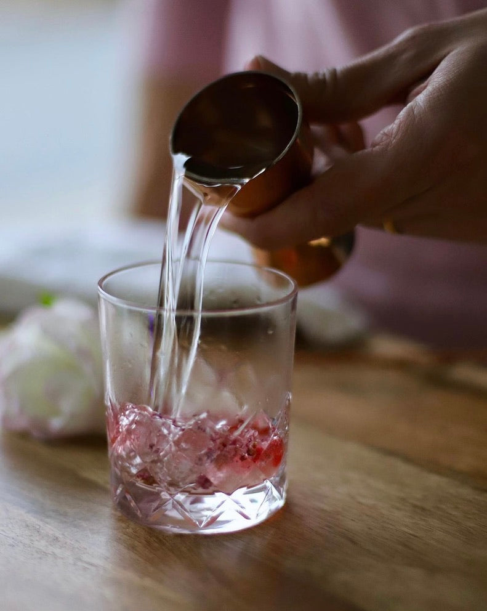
[request] Set the gripper width for the crystal glass tumbler: how wide is it?
[reply] 69 millimeters.
[request] How long is the crystal glass tumbler physically?
[reply] 102 millimeters.
[request] Planning a pinch grasp: is the copper jigger narrower than the 21 millimeters finger gap?
[reply] No.
